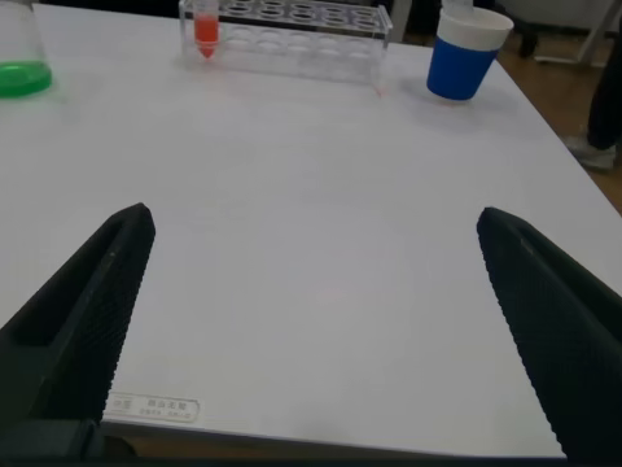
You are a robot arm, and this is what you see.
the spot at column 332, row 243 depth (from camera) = 31 centimetres
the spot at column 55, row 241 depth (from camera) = 28 centimetres
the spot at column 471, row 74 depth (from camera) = 48 centimetres
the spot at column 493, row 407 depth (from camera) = 24 centimetres
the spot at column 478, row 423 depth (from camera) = 23 centimetres
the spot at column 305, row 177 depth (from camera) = 37 centimetres
